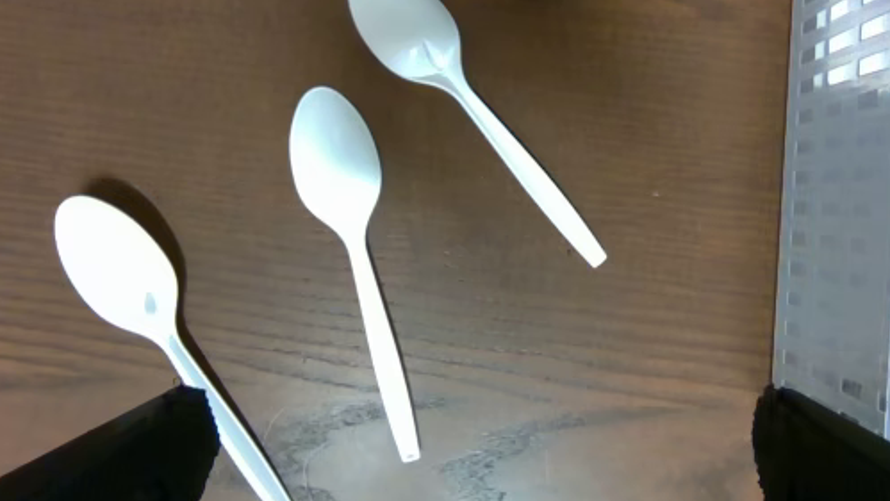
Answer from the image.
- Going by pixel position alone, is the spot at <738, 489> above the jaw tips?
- No.
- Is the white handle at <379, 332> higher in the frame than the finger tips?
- Yes.
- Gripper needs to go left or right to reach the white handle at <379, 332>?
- Confirmed: left.
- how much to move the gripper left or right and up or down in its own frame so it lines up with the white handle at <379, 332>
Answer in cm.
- Move 4.3 cm left and 8.7 cm down.
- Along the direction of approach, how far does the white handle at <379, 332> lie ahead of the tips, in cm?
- Roughly 13.6 cm.
